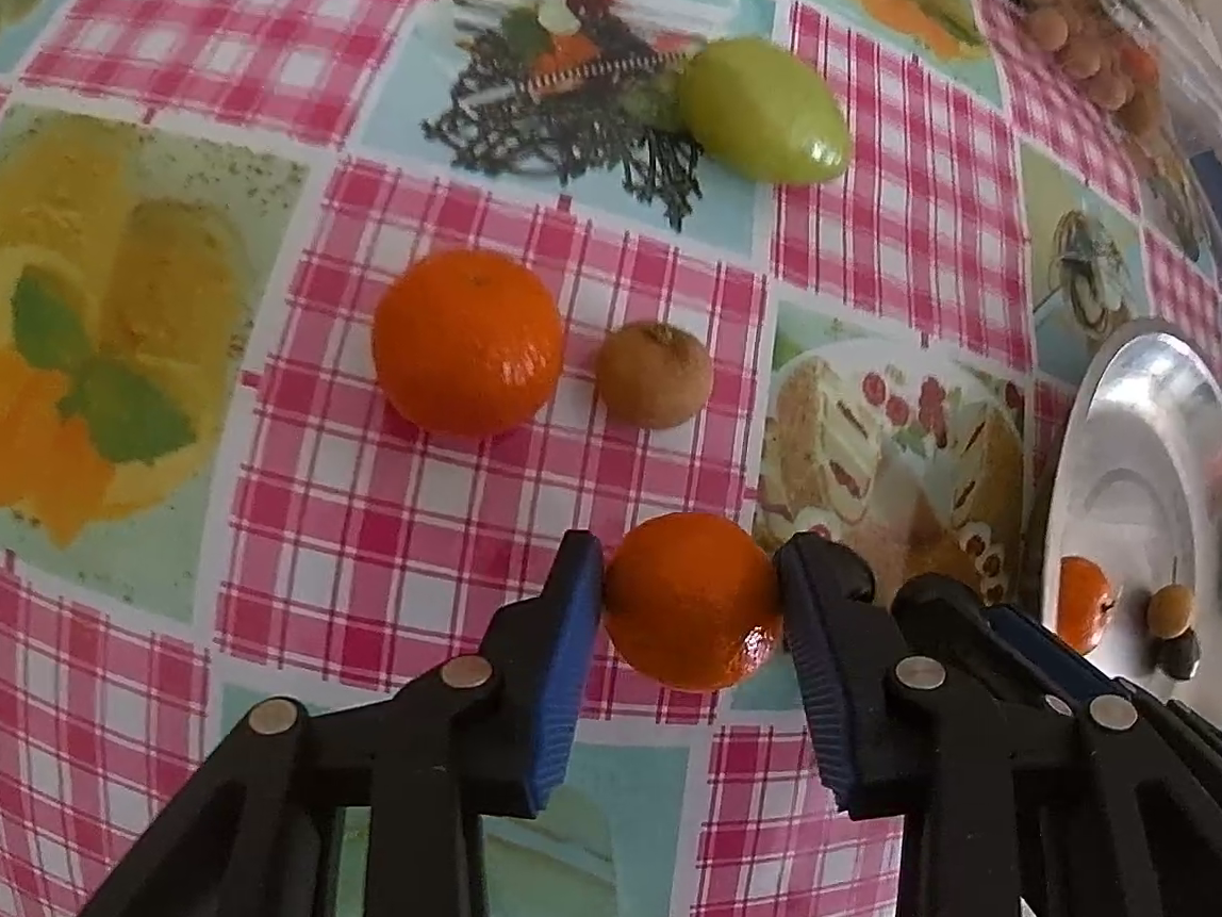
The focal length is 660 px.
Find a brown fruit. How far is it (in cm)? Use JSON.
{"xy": [655, 374], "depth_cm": 14.4}
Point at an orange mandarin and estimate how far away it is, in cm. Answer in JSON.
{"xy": [690, 610], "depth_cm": 11.3}
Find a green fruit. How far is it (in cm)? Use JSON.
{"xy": [764, 112], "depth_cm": 16.4}
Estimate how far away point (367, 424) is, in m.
0.136
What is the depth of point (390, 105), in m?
0.154
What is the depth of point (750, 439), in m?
0.176
